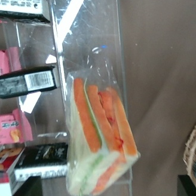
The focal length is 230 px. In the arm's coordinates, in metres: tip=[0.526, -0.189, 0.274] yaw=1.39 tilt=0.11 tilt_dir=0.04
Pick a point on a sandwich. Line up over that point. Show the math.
Sandwich: at (100, 136)
Where the gripper would land: (113, 156)
Offset right in the image ≈ -0.011 m
Offset up in the image ≈ 0.012 m
Image right, in the arm's axes = (cos(yaw), sin(yaw)) = (cos(1.39), sin(1.39)) = (0.180, 0.984)
Image up, in the arm's axes = (-sin(yaw), cos(yaw)) = (-0.984, 0.180)
Move = offset right × image right + offset up × image up = -0.011 × (0.180, 0.984) + 0.012 × (-0.984, 0.180) = (-0.014, -0.009) m
Goal = tip + move = (0.526, -0.189) + (-0.014, -0.009) = (0.512, -0.198) m
Length of the move = √((-0.014)² + (-0.009)²) = 0.017 m
Already lined up (within 0.02 m)? 0.017 < 0.02, so yes
